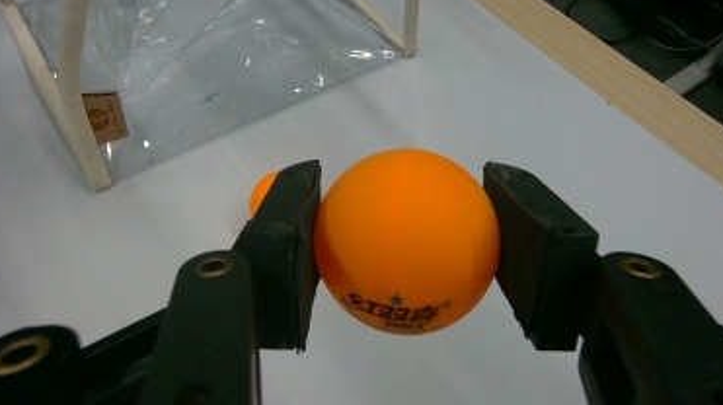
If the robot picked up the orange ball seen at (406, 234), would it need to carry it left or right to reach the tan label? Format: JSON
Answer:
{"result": "left"}
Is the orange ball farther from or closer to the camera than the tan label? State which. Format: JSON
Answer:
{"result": "closer"}
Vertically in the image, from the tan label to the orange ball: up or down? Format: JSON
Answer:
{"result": "down"}
